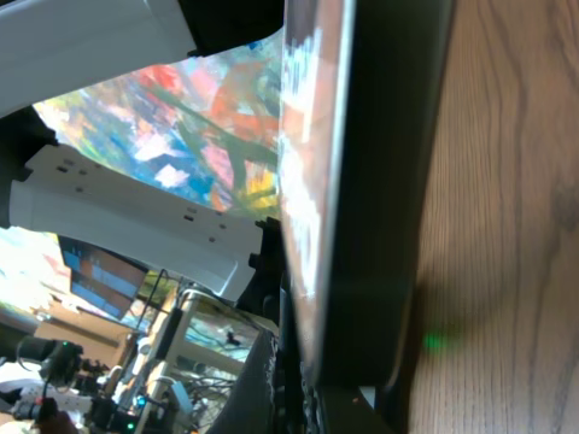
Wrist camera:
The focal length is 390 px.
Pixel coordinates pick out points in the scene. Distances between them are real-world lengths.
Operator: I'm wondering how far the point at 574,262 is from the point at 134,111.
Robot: 1.085 m
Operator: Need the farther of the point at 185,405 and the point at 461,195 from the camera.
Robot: the point at 185,405
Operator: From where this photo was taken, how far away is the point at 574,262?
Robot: 0.270 m
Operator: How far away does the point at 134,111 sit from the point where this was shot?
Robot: 1.089 m
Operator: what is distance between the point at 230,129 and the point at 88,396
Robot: 0.922 m
